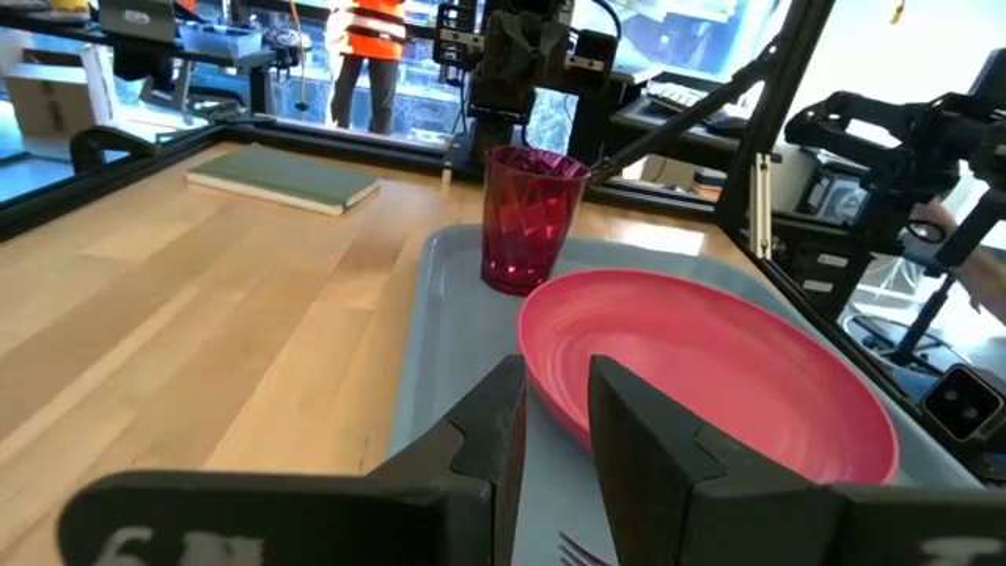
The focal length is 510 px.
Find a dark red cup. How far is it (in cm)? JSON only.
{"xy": [536, 180], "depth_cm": 40.2}
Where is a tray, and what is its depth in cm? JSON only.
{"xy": [462, 335], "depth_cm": 40.4}
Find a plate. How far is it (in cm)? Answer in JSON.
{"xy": [714, 351], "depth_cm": 43.7}
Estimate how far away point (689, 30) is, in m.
3.314
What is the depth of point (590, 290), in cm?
44.4
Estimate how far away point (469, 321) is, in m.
0.424
